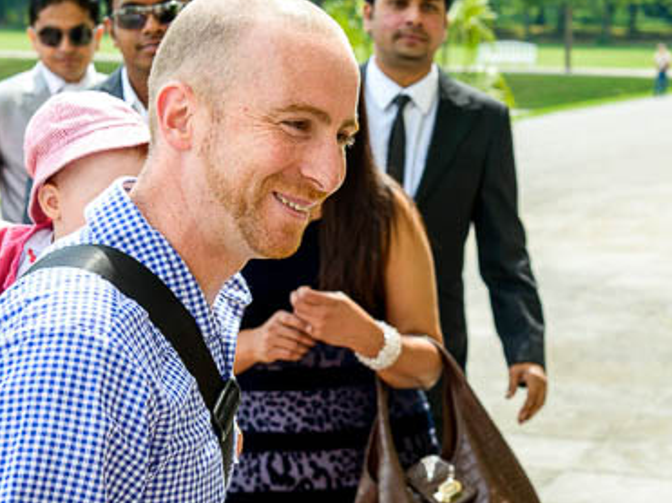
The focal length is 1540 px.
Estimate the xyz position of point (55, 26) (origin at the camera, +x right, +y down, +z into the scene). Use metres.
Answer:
(-1.10, -0.88, 6.20)

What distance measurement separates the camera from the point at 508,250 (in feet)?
17.4

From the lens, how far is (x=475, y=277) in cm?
1289

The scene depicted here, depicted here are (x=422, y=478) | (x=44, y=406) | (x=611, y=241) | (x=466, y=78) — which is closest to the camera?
(x=44, y=406)

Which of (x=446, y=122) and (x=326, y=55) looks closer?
(x=326, y=55)

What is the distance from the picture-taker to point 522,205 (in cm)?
1700

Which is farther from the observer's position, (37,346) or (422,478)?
(422,478)

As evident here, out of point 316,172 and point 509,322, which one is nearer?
point 316,172

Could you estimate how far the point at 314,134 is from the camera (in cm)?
222

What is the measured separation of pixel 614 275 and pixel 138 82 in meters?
8.78

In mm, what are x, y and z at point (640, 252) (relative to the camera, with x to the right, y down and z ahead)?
(2838, 7, 14314)

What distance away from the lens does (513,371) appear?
5000mm

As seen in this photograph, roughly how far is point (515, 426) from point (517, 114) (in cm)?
2409

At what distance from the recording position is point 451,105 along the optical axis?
5.17 m

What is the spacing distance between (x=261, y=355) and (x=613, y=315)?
8093 millimetres

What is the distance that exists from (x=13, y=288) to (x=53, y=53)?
4.25m

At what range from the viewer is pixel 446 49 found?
83.6 feet

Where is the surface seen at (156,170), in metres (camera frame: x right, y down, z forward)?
(-0.26, -0.11, 2.24)

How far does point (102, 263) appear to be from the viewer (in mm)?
2111

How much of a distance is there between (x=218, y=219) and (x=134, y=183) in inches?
7.0

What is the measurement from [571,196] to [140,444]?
16210 mm

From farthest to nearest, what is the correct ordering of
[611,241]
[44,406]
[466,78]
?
[466,78]
[611,241]
[44,406]

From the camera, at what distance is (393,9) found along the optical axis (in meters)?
5.26
